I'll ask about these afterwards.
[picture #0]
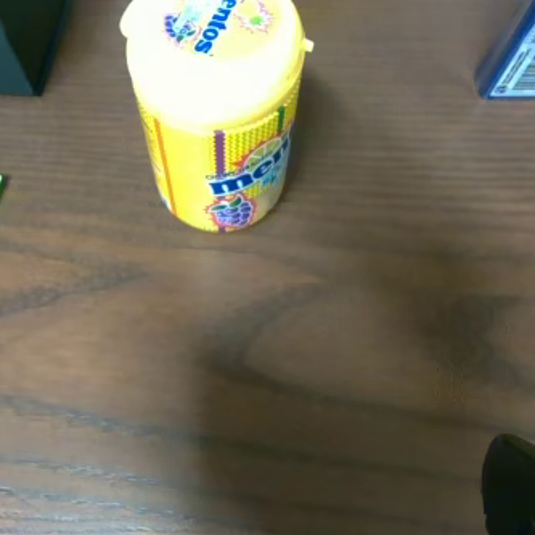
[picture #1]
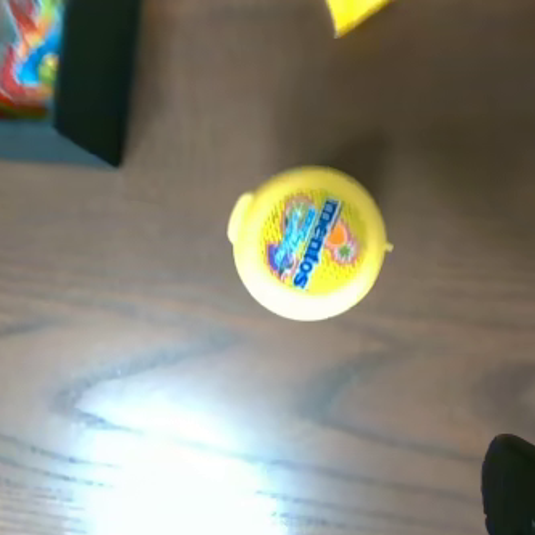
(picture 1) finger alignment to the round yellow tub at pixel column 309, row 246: 31 mm right / 7 mm up
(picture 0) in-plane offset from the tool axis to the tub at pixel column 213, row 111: 3 mm left / 54 mm up
